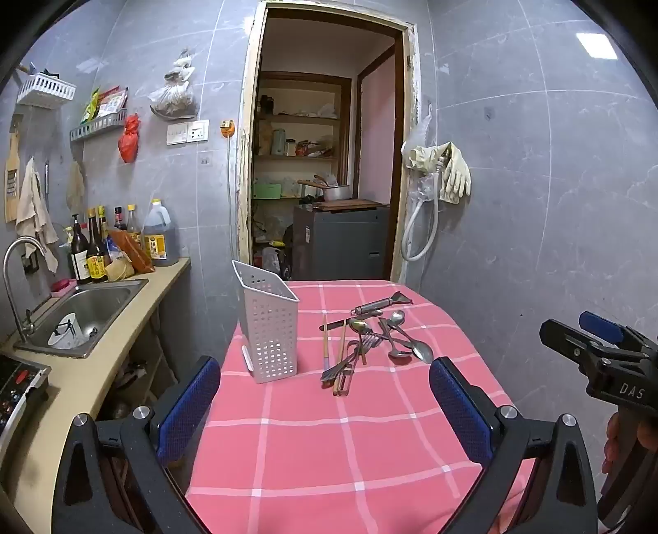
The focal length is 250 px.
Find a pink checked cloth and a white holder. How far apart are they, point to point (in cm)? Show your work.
Pink checked cloth: pixel (312, 443), depth ≈ 26.1 cm
White holder: pixel (271, 324), depth ≈ 33.1 cm
Offset in the image plane ≈ 14.8 cm
Depth offset = 33.1 − 26.1 = 7.0 cm
Total distance = √(offset in the image plane² + depth offset²) = √(14.8² + 7.0²) = 16.4 cm
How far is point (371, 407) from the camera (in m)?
0.323
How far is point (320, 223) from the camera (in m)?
1.351
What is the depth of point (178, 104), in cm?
59.7
